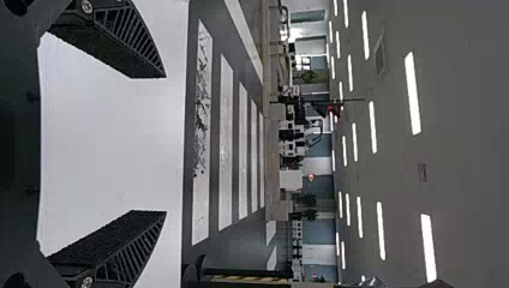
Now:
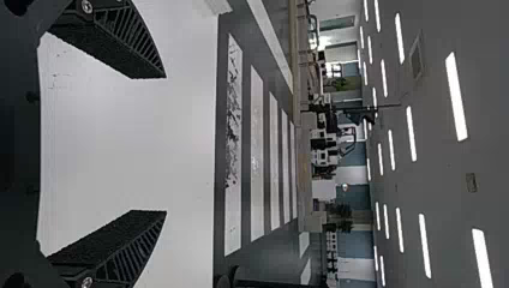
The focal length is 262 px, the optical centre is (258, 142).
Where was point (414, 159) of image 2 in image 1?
[375, 150]
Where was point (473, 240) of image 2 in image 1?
[421, 224]
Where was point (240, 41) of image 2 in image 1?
[211, 29]
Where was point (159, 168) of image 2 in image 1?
[126, 157]
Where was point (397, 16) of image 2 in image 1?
[364, 13]
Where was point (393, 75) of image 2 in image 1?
[358, 70]
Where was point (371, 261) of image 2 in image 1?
[333, 246]
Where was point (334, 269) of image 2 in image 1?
[299, 255]
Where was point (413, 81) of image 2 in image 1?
[376, 77]
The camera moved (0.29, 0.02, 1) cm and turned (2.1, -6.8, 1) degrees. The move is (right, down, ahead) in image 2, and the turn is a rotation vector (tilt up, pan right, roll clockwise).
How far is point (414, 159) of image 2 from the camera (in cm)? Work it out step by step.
Same point in image 1: (375, 150)
Lens distortion: small
Without the rotation = (375, 150) rotated by (-2.1, 6.8, -1) degrees = (415, 158)
Shift in x = 415 - 414 = 1 px, too small to triangulate
Estimated depth ≈ 572.9 cm
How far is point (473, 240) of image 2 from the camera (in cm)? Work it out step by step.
Same point in image 1: (421, 224)
Lens distortion: small
Without the rotation = (421, 224) rotated by (-2.1, 6.8, -1) degrees = (472, 239)
Shift in x = 472 - 473 = -1 px, too small to triangulate
Estimated depth ≈ 338.9 cm
